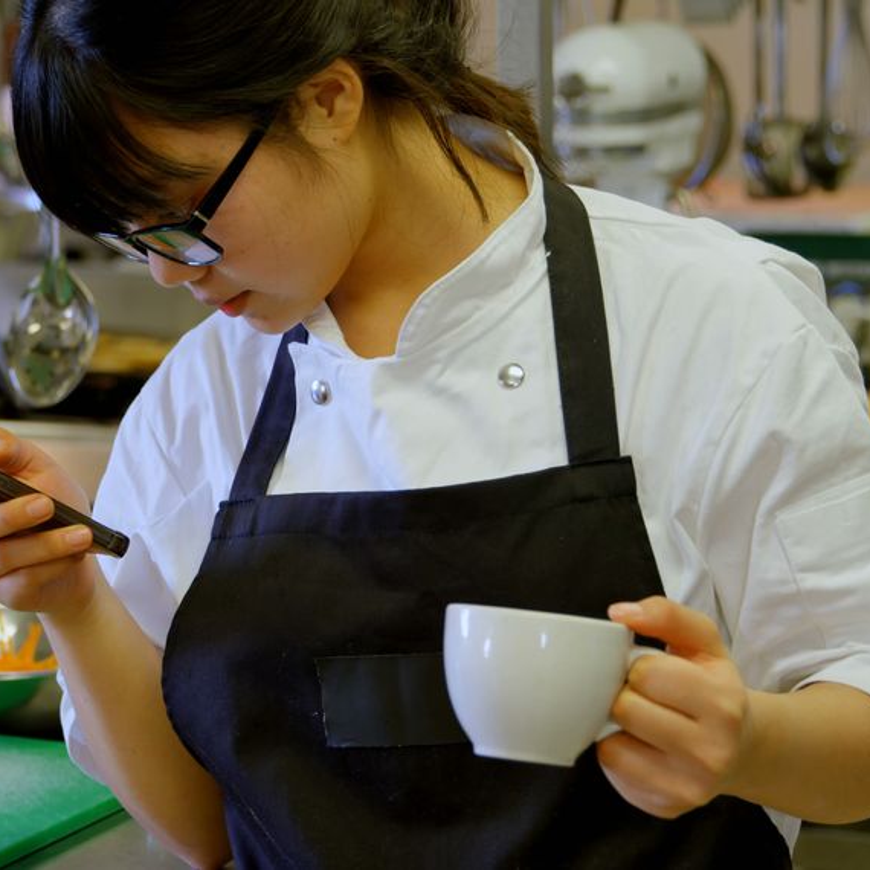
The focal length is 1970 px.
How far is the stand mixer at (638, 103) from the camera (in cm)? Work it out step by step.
Edges: (621, 0), (623, 195)
Physical size ~ 27.9 cm
Size in pixels = sqrt((623 - 621)**2 + (195 - 0)**2) = 195 px
Distance = focal length * physical size / size in pixels = 1970 * 27.9 / 195 = 281.9 cm
